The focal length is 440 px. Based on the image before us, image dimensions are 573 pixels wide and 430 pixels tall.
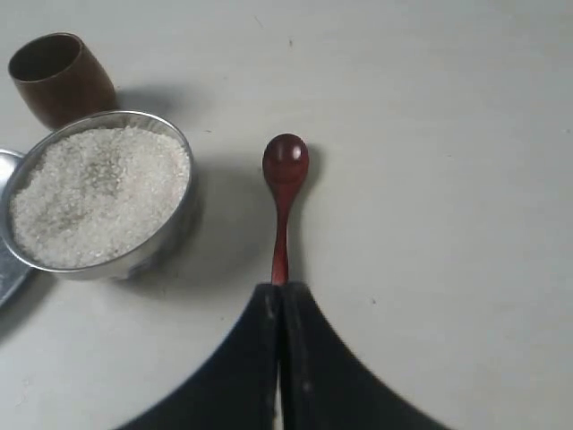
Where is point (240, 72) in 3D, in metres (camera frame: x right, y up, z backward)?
(-0.047, 0.129, -0.457)

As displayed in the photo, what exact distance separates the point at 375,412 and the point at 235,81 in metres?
0.42

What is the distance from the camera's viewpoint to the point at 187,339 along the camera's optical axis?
309 mm

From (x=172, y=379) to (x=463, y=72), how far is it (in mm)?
364

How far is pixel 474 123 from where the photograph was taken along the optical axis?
386 millimetres

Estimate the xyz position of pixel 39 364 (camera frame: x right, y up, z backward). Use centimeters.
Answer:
(-17.2, -11.7, -31.2)

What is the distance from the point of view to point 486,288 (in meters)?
0.30

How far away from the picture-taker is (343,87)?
0.43m

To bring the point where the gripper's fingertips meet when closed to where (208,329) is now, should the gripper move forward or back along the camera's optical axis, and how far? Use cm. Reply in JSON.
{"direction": "forward", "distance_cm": 19.1}

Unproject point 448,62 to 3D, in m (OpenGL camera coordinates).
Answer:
(0.158, 0.130, -0.430)

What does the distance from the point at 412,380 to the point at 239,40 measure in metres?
0.38

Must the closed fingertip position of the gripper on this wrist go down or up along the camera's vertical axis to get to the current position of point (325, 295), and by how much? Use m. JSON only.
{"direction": "down", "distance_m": 0.038}

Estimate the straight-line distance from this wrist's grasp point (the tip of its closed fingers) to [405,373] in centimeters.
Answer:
19.6

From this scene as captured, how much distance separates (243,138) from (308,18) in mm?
180

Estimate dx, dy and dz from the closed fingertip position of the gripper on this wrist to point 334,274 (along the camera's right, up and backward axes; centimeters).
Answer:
(3.6, -2.5, -20.3)

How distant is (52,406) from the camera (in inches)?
11.63

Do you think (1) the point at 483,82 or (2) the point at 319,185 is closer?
(2) the point at 319,185

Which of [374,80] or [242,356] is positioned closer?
[242,356]

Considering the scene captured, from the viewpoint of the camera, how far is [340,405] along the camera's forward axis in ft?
0.21

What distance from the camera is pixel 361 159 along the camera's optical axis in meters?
0.38

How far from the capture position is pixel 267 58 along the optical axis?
1.521 feet

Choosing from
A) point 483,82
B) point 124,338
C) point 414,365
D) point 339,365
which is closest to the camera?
point 339,365

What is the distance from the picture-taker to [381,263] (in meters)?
0.32

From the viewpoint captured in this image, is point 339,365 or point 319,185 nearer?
point 339,365

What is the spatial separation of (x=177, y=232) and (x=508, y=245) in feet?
0.78

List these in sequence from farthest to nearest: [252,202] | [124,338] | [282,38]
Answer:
[282,38], [252,202], [124,338]

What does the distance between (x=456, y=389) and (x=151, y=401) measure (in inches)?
7.60
